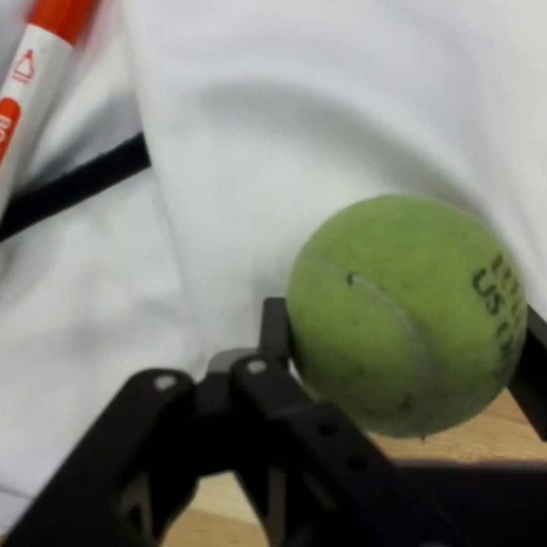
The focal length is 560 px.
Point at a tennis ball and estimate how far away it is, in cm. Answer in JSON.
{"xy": [406, 312], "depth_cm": 11.9}
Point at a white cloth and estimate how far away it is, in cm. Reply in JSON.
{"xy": [253, 221], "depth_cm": 19.1}
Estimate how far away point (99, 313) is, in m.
0.22
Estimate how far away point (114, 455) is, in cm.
9.1
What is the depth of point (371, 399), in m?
0.13
